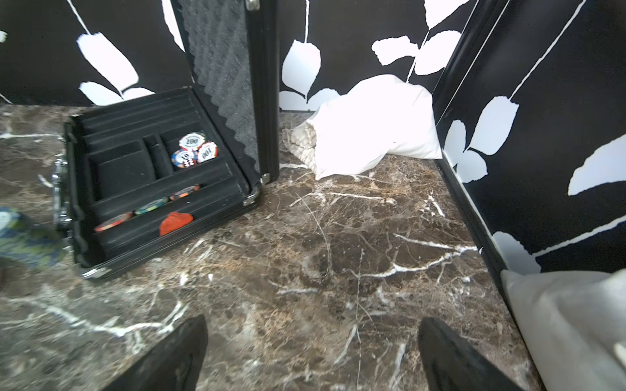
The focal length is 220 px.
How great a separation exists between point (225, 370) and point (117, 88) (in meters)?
0.537

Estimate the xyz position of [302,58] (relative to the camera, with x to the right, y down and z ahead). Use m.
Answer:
(-0.015, -0.254, 0.419)

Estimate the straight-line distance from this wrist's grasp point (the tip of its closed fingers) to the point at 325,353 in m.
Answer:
0.166

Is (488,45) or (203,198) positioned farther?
(488,45)

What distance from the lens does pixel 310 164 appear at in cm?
36.5

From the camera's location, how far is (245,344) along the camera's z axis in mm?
229

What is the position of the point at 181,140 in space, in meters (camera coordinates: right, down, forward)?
(-0.218, -0.095, 0.373)

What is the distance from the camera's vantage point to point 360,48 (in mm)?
415

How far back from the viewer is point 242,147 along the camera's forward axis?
1.073 feet

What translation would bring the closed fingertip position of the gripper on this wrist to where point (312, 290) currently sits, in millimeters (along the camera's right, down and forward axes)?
(2, 50, 168)

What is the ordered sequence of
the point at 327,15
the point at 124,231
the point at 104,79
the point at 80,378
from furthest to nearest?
the point at 104,79 → the point at 327,15 → the point at 124,231 → the point at 80,378

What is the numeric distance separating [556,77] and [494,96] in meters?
0.090

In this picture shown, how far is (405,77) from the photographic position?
0.464m

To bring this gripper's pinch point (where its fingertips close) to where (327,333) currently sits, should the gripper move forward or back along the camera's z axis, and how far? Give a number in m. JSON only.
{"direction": "forward", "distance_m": 0.144}

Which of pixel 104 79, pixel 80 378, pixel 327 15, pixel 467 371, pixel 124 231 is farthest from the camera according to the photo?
pixel 104 79

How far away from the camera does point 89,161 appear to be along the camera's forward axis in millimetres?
323

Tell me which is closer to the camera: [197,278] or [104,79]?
[197,278]

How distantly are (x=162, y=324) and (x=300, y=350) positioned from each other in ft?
0.489

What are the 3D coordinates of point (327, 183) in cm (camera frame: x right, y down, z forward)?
(2.8, -2.6, 36.0)

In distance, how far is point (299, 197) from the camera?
0.338 meters

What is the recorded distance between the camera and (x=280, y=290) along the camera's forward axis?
0.261 meters

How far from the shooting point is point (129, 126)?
370mm

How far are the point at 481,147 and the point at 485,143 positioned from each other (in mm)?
11

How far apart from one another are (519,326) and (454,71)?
1.408ft

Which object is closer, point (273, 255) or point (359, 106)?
point (273, 255)

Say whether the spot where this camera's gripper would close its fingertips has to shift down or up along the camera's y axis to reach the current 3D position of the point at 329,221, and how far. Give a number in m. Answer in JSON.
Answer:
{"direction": "up", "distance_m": 0.023}

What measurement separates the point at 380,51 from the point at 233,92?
1.007 ft
